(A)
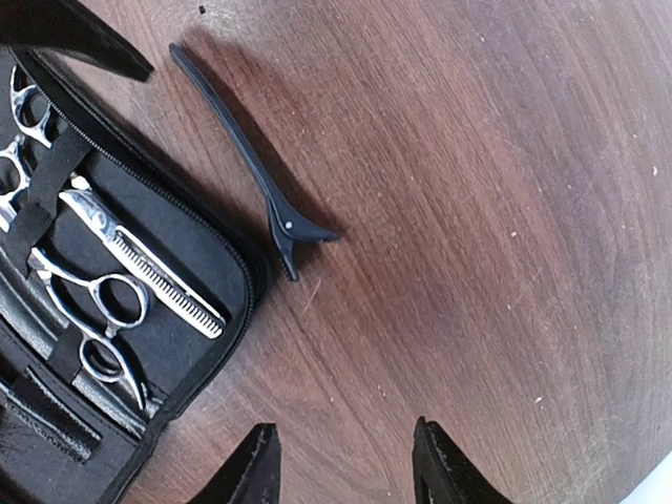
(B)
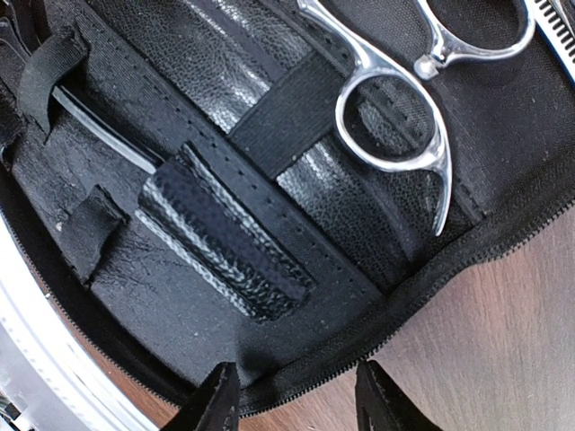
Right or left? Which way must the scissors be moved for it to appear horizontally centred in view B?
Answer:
left
